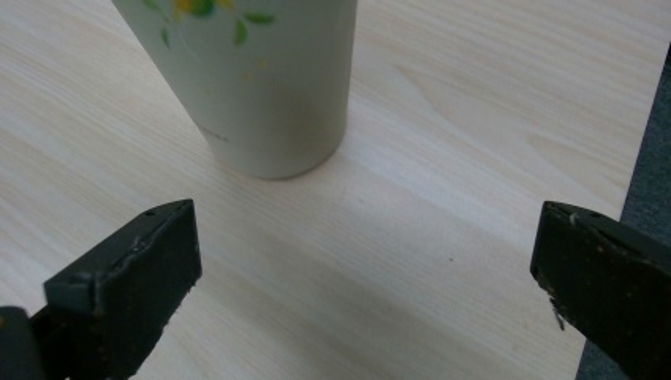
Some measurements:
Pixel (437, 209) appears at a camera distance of eighteen centimetres.
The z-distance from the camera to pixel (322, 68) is twelve centimetres.
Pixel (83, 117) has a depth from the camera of nineteen centimetres.
